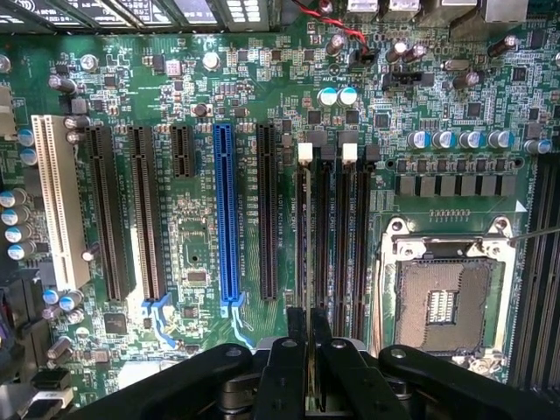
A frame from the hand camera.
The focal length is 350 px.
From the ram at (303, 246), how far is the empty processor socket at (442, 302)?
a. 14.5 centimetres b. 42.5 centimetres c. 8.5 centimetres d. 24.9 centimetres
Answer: c. 8.5 centimetres
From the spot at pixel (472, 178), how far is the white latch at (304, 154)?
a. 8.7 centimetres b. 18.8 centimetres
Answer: a. 8.7 centimetres
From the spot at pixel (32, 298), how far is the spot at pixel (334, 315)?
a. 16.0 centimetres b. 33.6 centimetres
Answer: a. 16.0 centimetres
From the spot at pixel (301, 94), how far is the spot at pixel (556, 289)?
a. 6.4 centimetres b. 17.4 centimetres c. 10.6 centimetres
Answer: b. 17.4 centimetres
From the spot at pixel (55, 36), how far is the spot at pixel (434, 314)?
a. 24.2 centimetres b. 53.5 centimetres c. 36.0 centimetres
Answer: a. 24.2 centimetres
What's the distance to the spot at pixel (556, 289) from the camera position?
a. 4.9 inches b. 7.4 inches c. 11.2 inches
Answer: b. 7.4 inches
